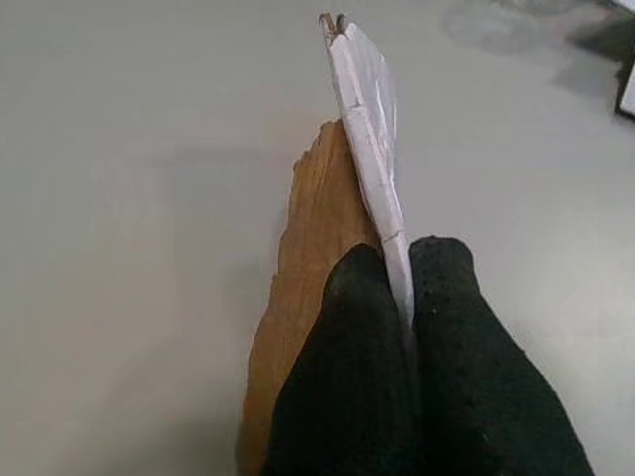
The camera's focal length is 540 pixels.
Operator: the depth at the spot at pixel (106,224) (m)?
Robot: Approximately 0.158 m.
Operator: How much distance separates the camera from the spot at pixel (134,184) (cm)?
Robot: Approximately 16.9 cm.
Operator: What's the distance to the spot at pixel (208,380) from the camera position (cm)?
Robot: Approximately 12.4 cm.
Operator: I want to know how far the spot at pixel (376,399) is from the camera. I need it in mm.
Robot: Approximately 60 mm.
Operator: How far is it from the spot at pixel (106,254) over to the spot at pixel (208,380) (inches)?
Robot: Approximately 2.0 in.
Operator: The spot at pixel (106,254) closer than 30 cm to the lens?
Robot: Yes.
